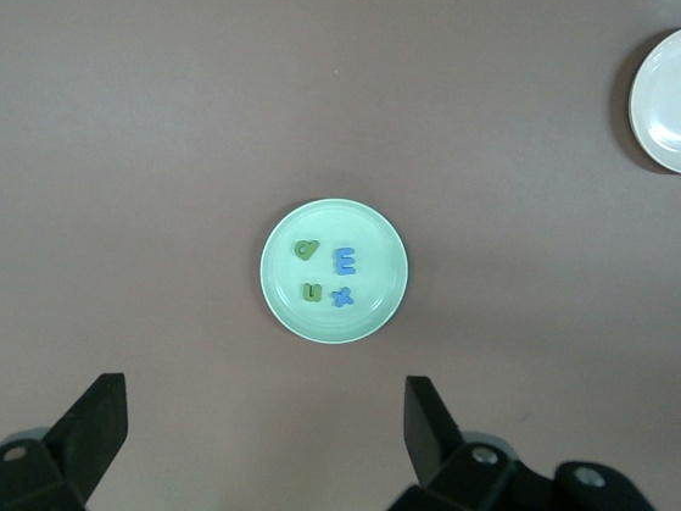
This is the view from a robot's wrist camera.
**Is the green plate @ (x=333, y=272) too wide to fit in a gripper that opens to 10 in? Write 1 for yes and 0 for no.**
0

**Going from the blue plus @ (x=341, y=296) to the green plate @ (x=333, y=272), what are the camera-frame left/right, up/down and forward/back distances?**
Left by 0.5 in, up by 1.3 in and forward by 0.1 in

